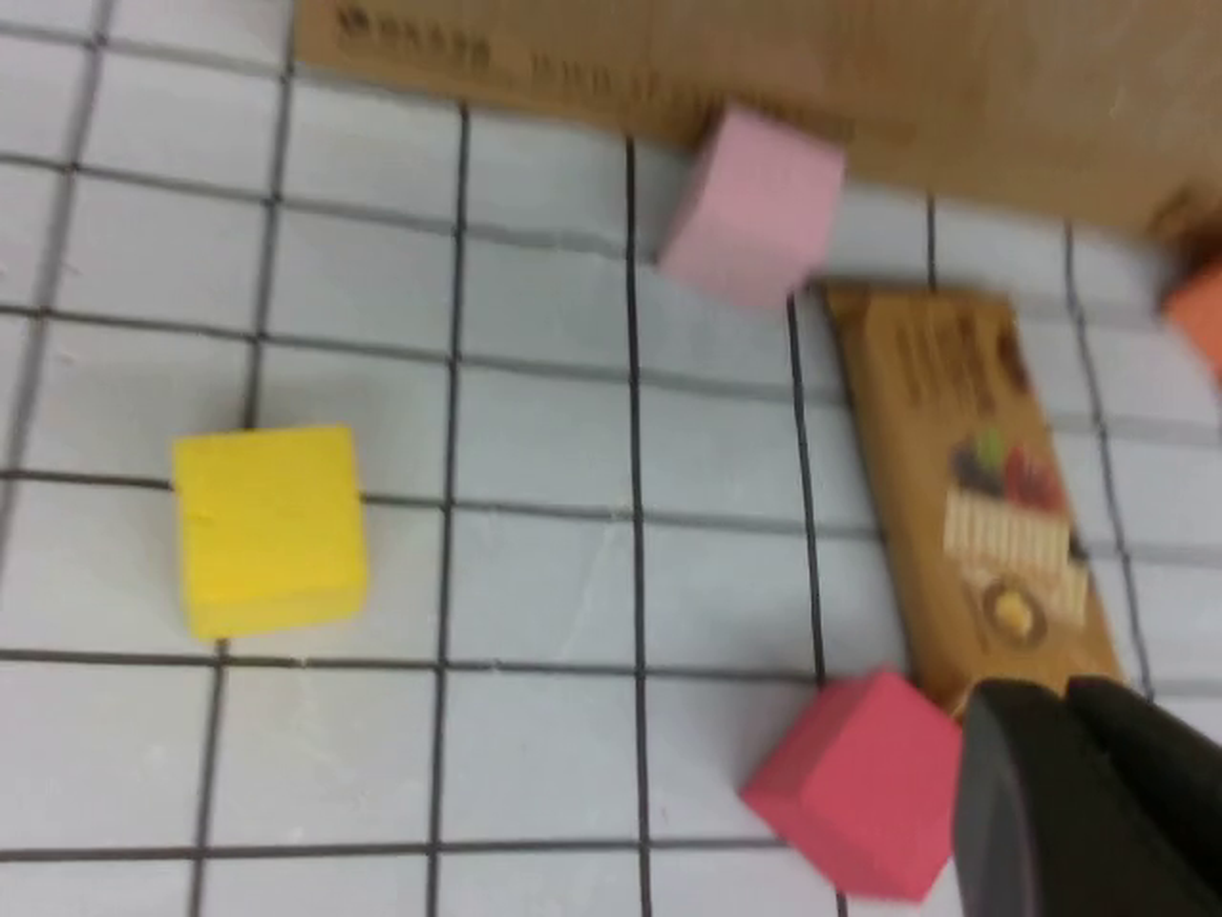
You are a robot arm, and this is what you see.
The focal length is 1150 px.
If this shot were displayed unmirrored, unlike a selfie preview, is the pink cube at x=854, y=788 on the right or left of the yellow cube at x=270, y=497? Right
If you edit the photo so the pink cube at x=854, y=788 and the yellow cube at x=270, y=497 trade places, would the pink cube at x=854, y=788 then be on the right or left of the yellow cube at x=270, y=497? Left
